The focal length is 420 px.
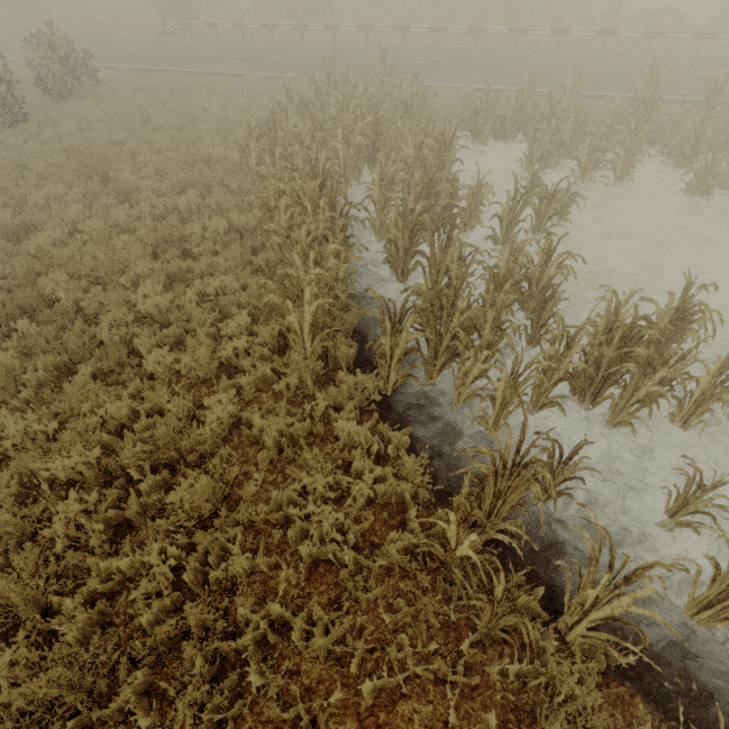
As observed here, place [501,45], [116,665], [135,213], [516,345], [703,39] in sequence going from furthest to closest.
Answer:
[501,45], [703,39], [135,213], [516,345], [116,665]

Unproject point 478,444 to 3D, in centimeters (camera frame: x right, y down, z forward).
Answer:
(155, 108, 570)

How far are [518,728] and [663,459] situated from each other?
3804 millimetres

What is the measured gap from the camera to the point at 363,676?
4012 mm

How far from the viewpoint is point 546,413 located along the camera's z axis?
242 inches

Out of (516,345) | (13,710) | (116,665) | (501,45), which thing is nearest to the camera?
(13,710)

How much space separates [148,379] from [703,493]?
737 cm

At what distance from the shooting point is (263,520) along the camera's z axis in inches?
196

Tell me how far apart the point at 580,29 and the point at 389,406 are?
23147 millimetres

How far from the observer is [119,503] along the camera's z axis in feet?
17.2

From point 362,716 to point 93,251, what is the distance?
9175 millimetres

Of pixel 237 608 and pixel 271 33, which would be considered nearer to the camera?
pixel 237 608

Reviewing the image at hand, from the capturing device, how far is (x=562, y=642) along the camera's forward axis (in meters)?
4.12

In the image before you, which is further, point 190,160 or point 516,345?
point 190,160

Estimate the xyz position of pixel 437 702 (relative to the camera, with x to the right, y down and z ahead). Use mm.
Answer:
(648, 2994, 3850)

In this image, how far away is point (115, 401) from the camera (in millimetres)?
6113

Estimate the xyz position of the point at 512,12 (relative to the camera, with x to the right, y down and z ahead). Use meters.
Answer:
(7.65, -18.16, 20.67)

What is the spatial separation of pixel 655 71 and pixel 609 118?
59.3 inches

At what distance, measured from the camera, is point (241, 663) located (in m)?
4.12

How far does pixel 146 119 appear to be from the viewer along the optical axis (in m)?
14.7

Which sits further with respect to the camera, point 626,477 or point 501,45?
point 501,45

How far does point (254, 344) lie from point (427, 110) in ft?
39.7

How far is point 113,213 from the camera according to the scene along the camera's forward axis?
948cm
